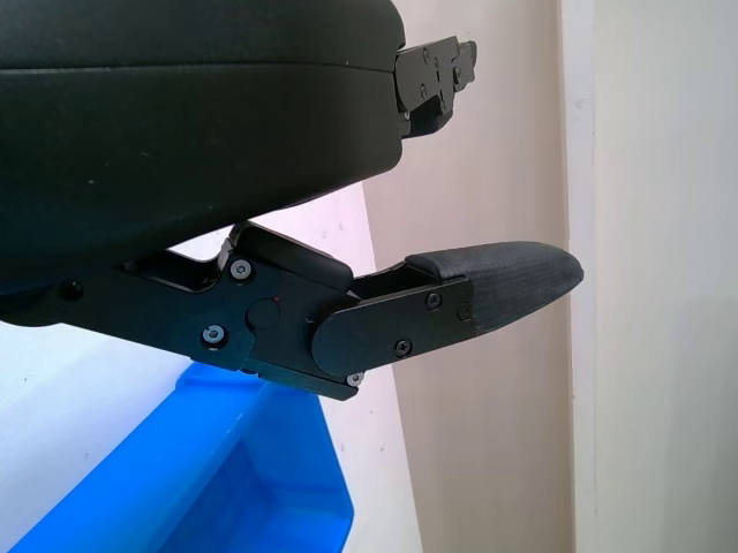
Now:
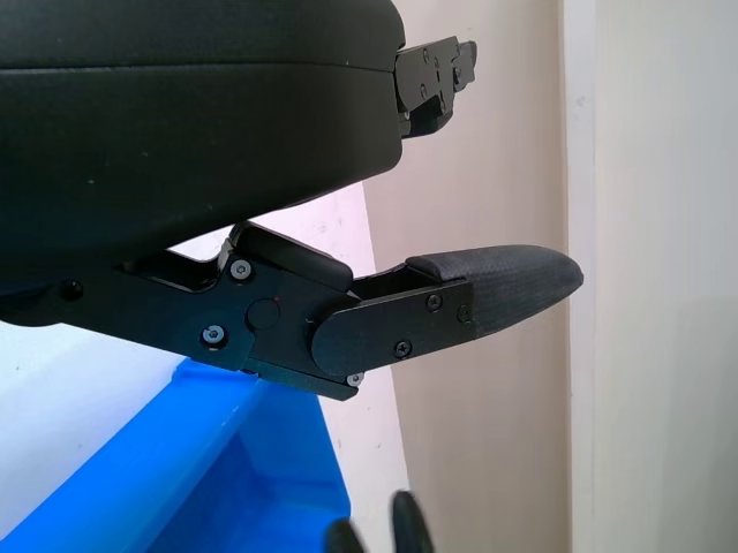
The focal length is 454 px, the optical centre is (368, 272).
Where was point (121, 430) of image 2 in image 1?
[127, 437]
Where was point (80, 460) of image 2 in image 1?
[86, 467]
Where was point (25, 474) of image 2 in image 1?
[33, 482]
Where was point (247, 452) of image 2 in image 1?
[251, 457]
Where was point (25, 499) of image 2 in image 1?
[33, 507]
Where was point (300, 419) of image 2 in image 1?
[304, 426]
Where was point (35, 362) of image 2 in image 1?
[42, 371]
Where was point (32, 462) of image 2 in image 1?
[40, 470]
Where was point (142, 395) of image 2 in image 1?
[148, 402]
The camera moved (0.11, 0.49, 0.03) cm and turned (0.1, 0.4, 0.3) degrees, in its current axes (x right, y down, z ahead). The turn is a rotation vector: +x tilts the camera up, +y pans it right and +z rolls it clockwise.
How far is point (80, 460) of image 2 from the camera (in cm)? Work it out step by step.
Match in image 1: (86, 467)
Lens distortion: small
Corrected for the turn = (86, 467) rotated by (-0.1, -0.4, -0.3) degrees = (82, 470)
Disparity in y = 470 − 460 = 10 px
Pixels from centre = 470 − 272 = 198 px
Depth = (focal length × move down − pixels from centre × move ahead) / disparity = (454 × 0.49 − 198 × 0.03) / 10 = (222.46 − 5.94) / 10 = 216.52 / 10 = 21.7 cm
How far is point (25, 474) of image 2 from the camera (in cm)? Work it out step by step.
Match in image 1: (33, 482)
Lens distortion: small
Corrected for the turn = (33, 482) rotated by (-0.1, -0.4, -0.3) degrees = (29, 486)
Disparity in y = 486 − 474 = 12 px
Pixels from centre = 486 − 272 = 214 px
Depth = (focal length × move down − pixels from centre × move ahead) / disparity = (454 × 0.49 − 214 × 0.03) / 12 = (222.46 − 6.42) / 12 = 216.04 / 12 = 18.0 cm
